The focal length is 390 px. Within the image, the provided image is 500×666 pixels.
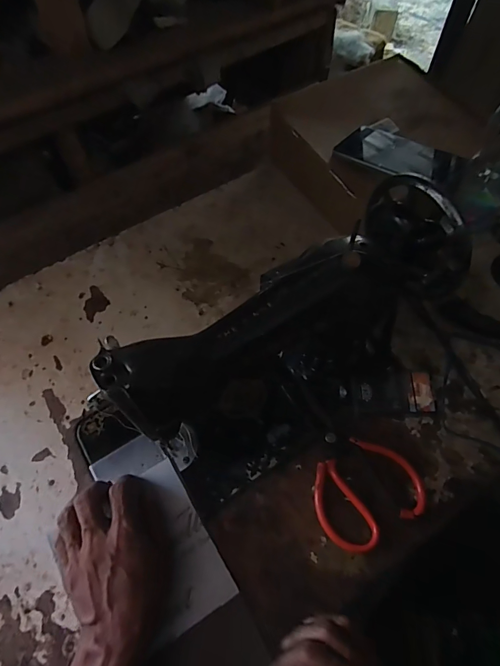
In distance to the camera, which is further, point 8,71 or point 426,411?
point 8,71

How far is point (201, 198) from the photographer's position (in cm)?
66.2

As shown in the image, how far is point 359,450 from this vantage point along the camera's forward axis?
432 millimetres

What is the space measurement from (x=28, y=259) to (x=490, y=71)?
0.851 metres

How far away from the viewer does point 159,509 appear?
41.4cm

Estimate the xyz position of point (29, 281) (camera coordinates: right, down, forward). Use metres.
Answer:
(-0.310, -0.070, 0.587)

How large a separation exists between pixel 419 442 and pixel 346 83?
556 millimetres

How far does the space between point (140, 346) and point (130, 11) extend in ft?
1.747

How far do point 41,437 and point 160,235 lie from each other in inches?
12.80

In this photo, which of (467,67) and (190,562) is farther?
(467,67)

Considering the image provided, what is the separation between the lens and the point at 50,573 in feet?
1.309

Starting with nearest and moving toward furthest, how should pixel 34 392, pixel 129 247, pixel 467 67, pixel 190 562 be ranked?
pixel 190 562, pixel 34 392, pixel 129 247, pixel 467 67

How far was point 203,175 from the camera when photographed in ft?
2.438

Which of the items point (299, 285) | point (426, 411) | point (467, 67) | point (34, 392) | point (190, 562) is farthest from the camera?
point (467, 67)

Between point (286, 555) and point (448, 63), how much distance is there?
35.23 inches

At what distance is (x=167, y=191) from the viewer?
71.4 centimetres

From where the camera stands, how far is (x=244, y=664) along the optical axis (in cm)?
34.2

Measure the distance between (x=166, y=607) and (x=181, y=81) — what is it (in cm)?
70.0

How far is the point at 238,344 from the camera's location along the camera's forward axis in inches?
13.28

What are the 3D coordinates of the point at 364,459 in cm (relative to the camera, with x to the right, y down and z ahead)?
(13.0, 14.4, 42.8)

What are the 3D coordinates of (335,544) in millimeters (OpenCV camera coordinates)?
(89, 220, 390)

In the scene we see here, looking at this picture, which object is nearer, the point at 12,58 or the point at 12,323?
the point at 12,323

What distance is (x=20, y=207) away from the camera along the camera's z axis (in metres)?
0.656
